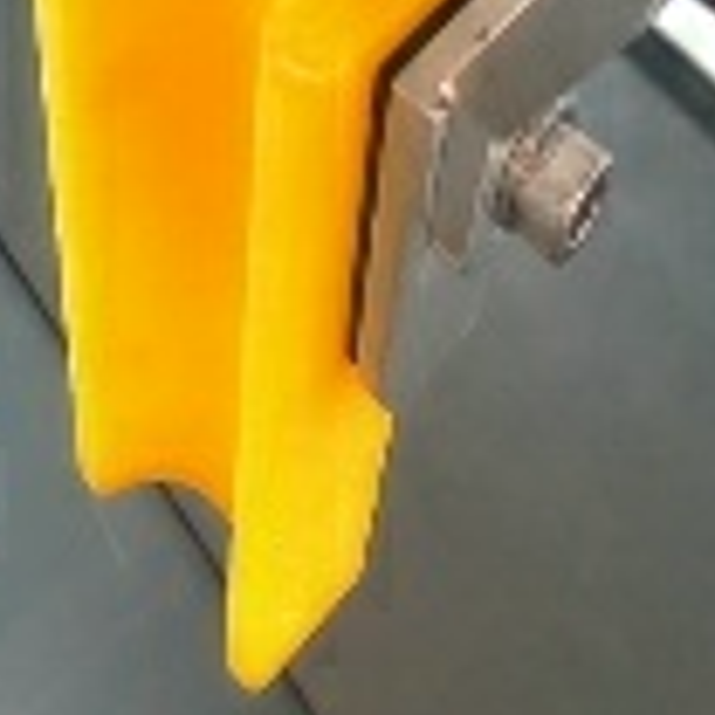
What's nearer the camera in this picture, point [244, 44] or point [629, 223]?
point [244, 44]
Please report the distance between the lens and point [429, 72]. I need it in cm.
10.5 cm
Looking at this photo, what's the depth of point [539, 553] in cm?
38.3 cm
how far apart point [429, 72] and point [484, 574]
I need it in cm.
29.7 cm
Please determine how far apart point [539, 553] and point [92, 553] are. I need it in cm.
17.5 cm
